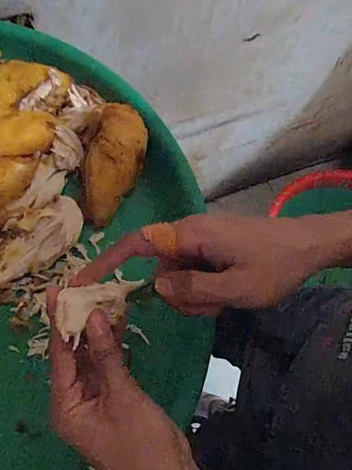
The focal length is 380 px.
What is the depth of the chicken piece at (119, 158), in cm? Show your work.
Edges: (119, 102), (104, 227)
Real size ≈ 13.4 cm
Size in pixels = sqrt((119 - 104)^2 + (227 - 102)^2) = 126 px
Depth = focal length * real size / size in pixels = 380 * 13.4 / 126 = 40.4 cm
